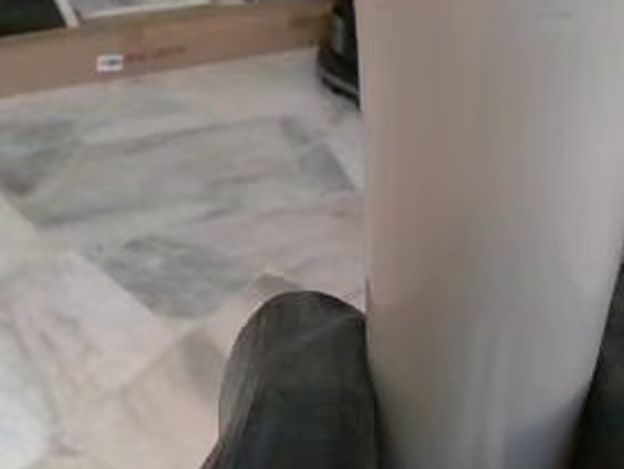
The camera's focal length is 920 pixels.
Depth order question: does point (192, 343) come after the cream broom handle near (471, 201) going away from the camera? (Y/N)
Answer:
Y
